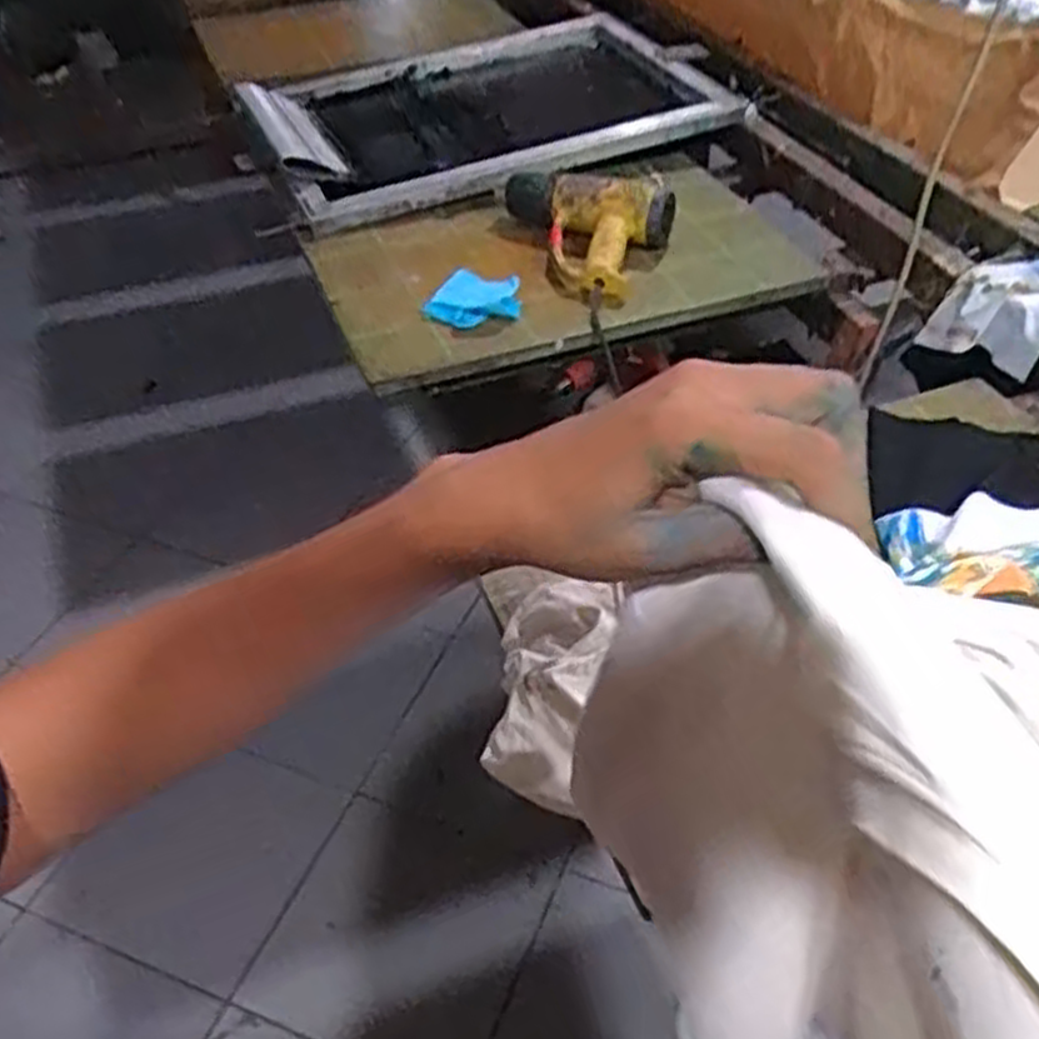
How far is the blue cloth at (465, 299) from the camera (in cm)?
113.5
